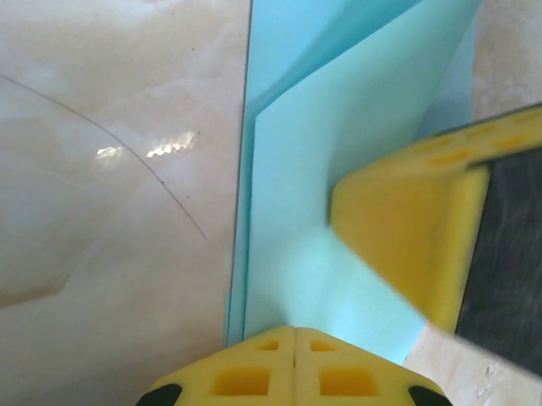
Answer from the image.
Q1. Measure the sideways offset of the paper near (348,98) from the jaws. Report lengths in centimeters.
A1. 1.4 centimeters to the right

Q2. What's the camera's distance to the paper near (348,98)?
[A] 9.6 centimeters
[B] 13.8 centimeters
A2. [A]

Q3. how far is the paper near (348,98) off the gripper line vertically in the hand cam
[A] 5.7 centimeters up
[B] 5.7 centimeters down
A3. [A]

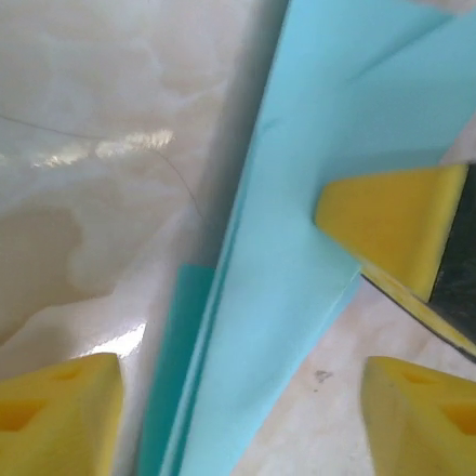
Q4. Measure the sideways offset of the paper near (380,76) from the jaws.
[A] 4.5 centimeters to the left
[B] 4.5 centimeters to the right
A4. [B]

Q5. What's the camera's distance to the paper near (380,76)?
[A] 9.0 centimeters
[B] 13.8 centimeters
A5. [B]

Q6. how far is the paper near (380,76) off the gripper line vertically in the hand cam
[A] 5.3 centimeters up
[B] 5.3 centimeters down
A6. [A]

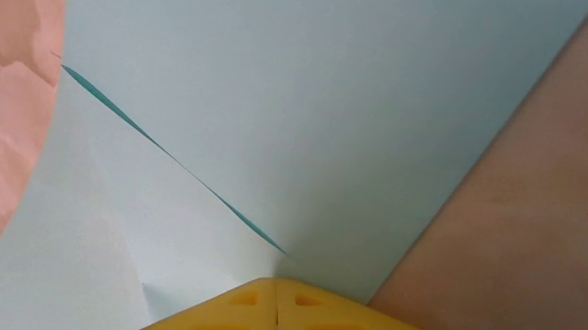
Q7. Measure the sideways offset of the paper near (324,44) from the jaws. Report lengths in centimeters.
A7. 0.7 centimeters to the right

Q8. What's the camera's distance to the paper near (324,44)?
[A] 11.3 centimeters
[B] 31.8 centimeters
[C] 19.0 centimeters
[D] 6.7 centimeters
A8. [D]

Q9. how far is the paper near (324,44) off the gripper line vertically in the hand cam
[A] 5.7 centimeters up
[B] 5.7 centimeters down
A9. [A]

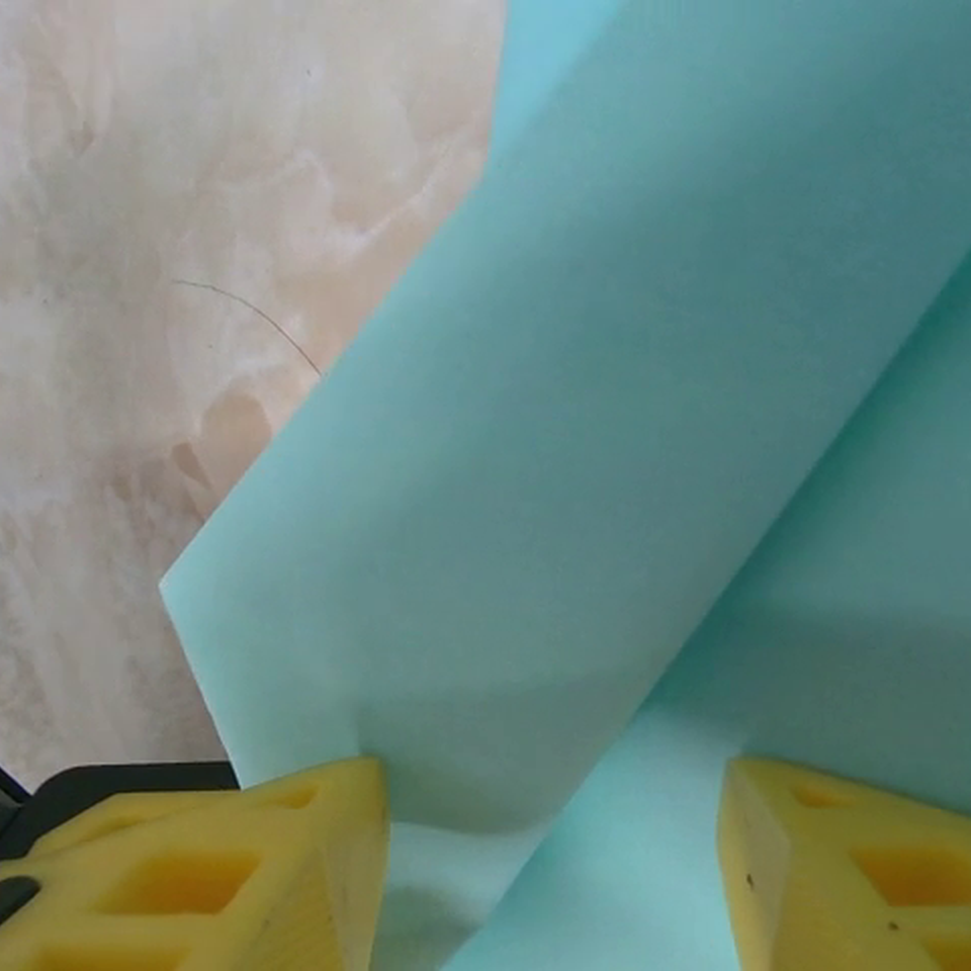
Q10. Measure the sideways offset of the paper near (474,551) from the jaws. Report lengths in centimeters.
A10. 0.9 centimeters to the left

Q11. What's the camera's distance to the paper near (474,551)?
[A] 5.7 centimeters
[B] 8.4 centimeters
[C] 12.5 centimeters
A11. [B]

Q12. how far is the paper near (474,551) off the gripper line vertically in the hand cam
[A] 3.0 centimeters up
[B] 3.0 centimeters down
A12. [A]

